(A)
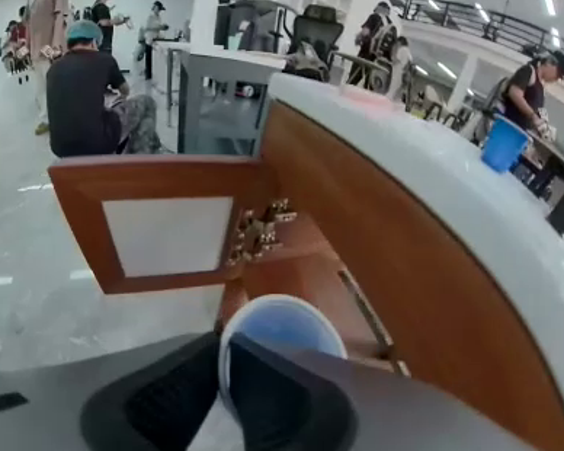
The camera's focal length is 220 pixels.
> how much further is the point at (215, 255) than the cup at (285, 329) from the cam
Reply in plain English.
That's about 23.1cm.
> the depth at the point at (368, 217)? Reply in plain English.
It's about 14.6cm away.
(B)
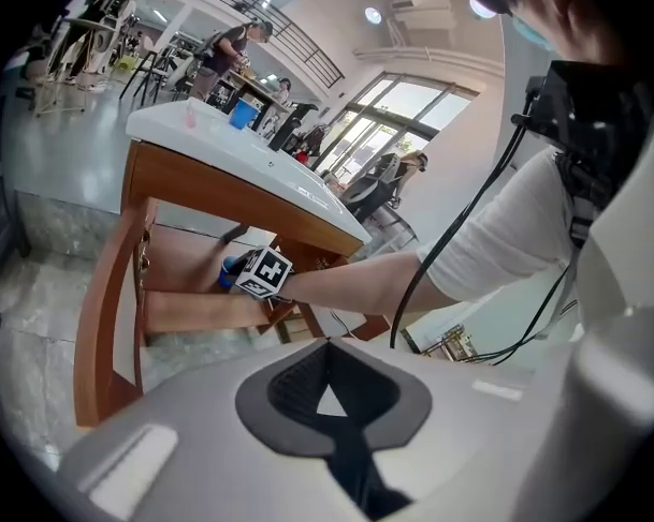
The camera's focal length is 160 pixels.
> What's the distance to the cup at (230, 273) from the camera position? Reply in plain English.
It's roughly 37.4cm from the lens.
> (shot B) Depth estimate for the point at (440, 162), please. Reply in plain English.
Roughly 201.0cm.
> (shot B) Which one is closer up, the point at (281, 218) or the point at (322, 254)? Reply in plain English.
I'd say the point at (281, 218).
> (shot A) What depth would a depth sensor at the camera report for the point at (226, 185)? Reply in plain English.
26.9cm from the camera.
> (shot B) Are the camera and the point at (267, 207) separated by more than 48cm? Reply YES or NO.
NO.
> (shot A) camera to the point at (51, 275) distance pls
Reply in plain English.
Close to 58.1cm.
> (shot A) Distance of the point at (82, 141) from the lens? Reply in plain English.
Estimated at 65.7cm.
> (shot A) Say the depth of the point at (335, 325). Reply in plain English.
Around 41.2cm.
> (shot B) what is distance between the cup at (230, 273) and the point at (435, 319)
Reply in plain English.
Close to 244.7cm.
